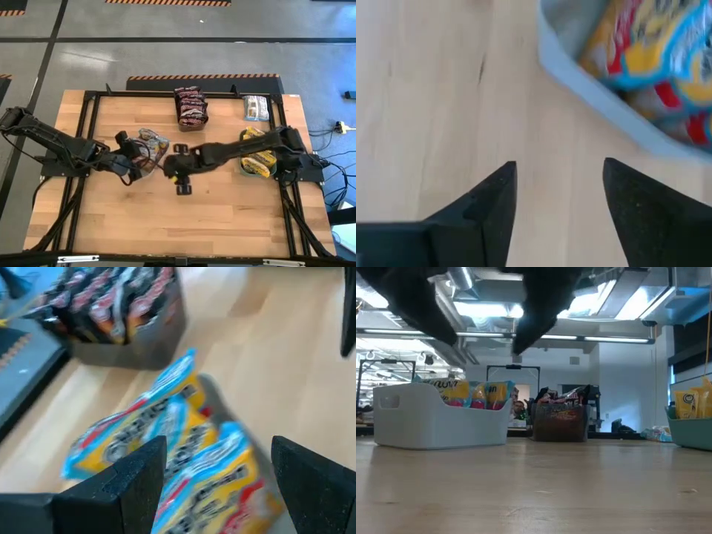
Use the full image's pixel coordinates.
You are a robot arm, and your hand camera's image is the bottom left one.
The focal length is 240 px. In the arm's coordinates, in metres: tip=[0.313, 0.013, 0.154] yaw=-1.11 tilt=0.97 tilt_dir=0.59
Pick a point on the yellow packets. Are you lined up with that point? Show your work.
Yellow packets: pixel (171, 441)
Where the gripper would land if lowered vertically: (230, 491)
Offset right in the image ≈ -0.043 m
Offset up in the image ≈ 0.038 m
Image right, in the arm's axes = (cos(yaw), sin(yaw)) = (cos(-1.11), sin(-1.11)) = (0.445, -0.896)
Image up, in the arm's axes = (-sin(yaw), cos(yaw)) = (0.896, 0.445)
Move = offset right × image right + offset up × image up = -0.043 × (0.445, -0.896) + 0.038 × (0.896, 0.445) = (0.015, 0.055) m
Goal = tip + move = (0.313, 0.013) + (0.015, 0.055) = (0.328, 0.068) m
Distance to move = √(0.015² + 0.055²) = 0.057 m
Lined up (within 0.02 m)? 0.057 ≥ 0.02, so no
